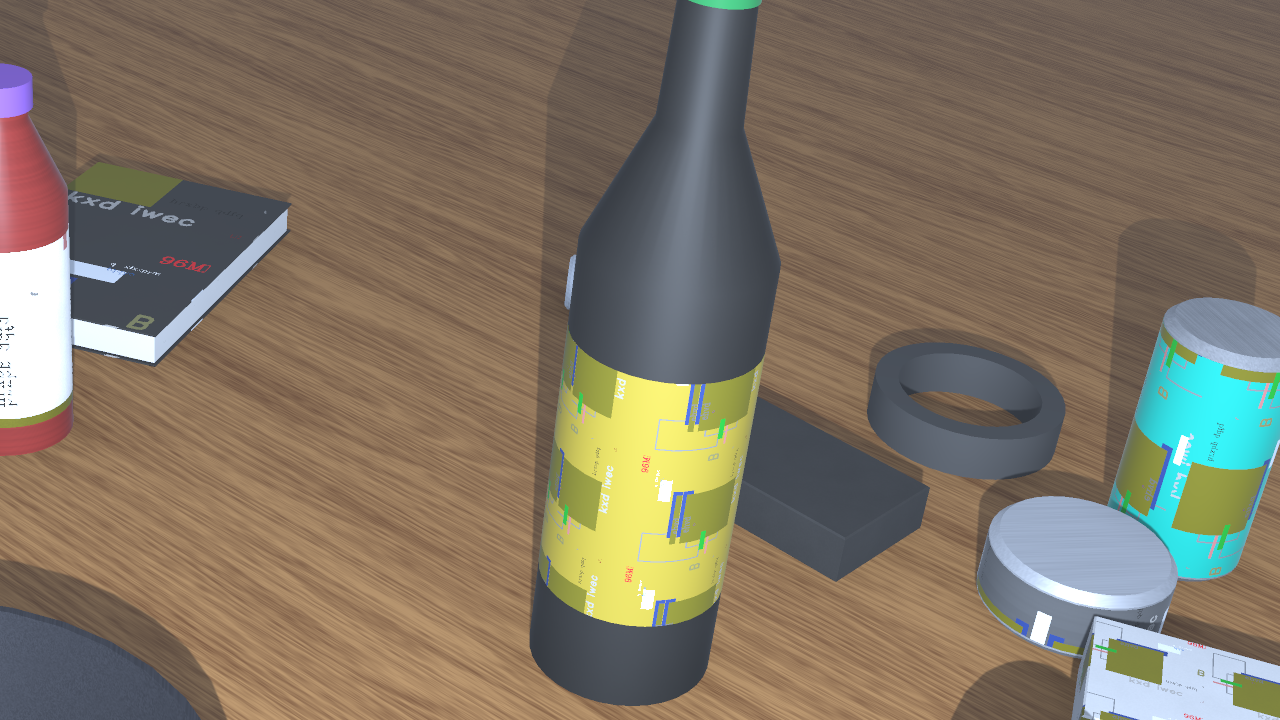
Question: What's the actual width across the can seen at (1072, 572)?
Answer: Approx. 8.3 centimeters.

Question: Report the point-to-point distance between the can seen at (1072, 572) and the roll of tape seen at (960, 439).
Answer: Approx. 13.3 centimeters.

